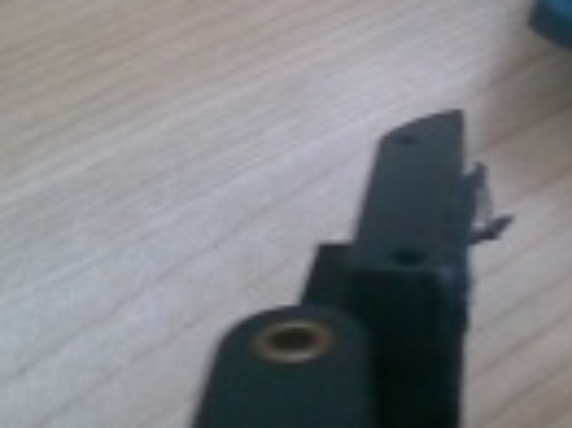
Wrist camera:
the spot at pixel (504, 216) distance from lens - 0.142 m
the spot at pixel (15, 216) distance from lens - 0.145 m
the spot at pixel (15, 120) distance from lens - 0.150 m
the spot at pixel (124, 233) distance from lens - 0.145 m
